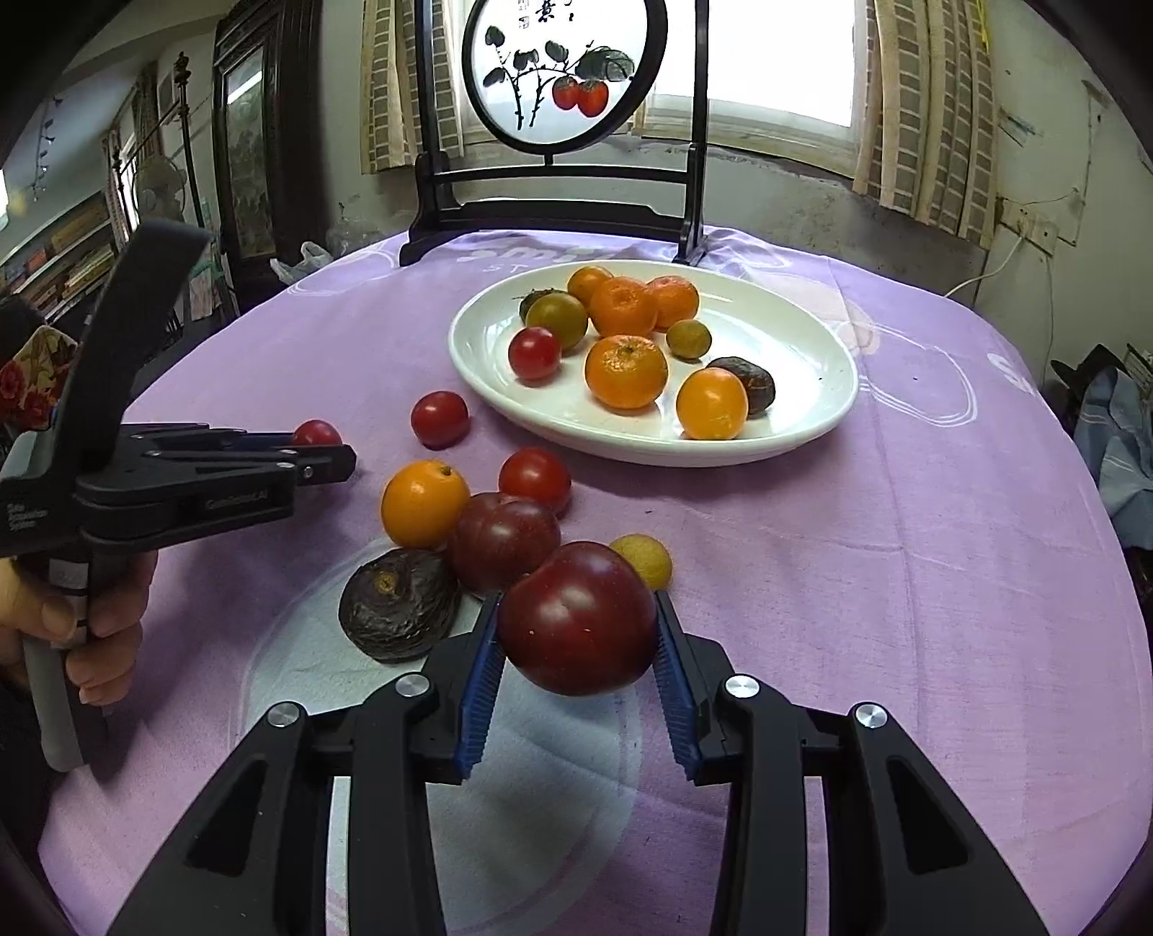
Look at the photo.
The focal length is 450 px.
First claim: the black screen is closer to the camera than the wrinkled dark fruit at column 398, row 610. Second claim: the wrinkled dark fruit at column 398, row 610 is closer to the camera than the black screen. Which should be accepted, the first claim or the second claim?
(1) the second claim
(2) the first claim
(1)
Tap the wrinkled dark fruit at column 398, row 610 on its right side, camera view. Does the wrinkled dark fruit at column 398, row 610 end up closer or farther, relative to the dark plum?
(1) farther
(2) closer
(1)
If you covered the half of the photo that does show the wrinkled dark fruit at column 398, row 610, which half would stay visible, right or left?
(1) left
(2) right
(2)
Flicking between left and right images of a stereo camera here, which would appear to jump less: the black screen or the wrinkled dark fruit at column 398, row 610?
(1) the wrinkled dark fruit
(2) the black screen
(2)
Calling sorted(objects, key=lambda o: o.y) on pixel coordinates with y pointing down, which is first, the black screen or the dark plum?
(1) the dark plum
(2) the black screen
(2)
